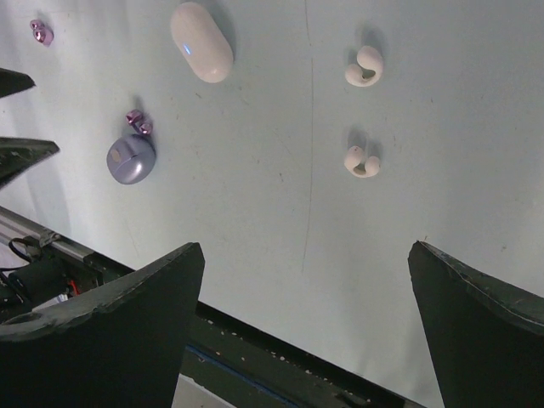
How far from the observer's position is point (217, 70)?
30.3cm

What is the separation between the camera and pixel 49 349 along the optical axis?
0.211 ft

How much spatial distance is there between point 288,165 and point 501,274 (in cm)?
18.5

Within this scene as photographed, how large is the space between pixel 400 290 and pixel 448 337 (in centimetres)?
19.8

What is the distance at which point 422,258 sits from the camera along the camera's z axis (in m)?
0.129

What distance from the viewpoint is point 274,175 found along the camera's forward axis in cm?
32.8

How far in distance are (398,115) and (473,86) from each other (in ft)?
0.167

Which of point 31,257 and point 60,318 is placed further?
point 31,257

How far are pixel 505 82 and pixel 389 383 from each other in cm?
27.3

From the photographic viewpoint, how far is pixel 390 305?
0.303 metres

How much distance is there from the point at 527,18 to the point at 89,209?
523 mm

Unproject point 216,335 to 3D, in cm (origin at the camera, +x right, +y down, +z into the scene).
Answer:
(-6.7, 16.0, 45.2)

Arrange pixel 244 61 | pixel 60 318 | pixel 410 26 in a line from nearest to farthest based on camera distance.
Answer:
pixel 60 318 → pixel 410 26 → pixel 244 61

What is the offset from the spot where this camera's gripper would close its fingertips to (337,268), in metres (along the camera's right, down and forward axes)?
(0.045, 0.039, 0.172)

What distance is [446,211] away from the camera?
251 millimetres

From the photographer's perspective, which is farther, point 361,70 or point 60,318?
point 361,70

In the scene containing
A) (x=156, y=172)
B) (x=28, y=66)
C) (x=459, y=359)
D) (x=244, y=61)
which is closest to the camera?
(x=459, y=359)

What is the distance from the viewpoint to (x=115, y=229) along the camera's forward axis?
50.2cm

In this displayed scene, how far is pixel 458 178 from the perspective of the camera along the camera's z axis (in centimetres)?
23.9

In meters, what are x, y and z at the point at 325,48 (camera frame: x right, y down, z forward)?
(0.039, -0.113, 0.264)

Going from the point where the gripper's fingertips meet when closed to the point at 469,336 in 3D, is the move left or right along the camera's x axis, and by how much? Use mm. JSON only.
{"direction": "right", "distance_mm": 37}

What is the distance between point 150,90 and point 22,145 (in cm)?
12.2

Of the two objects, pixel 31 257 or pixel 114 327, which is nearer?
pixel 114 327

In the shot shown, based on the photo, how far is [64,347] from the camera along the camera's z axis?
68mm

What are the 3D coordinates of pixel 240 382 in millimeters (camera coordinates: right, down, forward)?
(-37, 218, 451)

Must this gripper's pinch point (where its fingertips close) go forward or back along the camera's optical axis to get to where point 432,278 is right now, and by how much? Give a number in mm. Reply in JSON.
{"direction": "back", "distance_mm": 31}

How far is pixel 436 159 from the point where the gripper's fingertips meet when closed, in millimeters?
146
